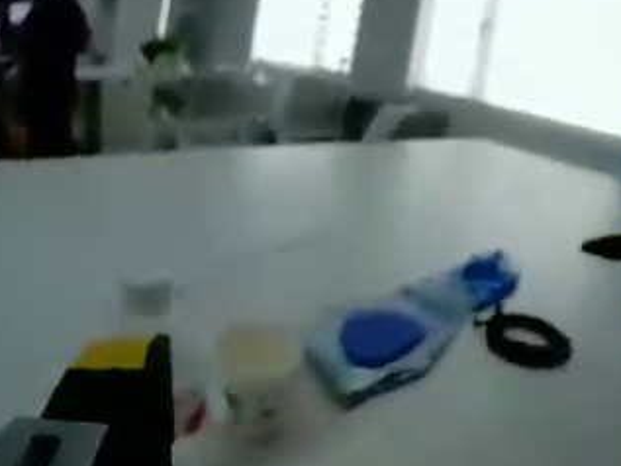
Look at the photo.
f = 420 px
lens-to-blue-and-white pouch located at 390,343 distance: 1.5 feet
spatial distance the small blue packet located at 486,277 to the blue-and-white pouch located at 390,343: 0.7 feet
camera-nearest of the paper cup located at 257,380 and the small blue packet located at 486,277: The paper cup
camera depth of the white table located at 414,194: 3.3 feet
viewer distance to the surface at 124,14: 15.5 feet
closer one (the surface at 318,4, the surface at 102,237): The surface at 102,237
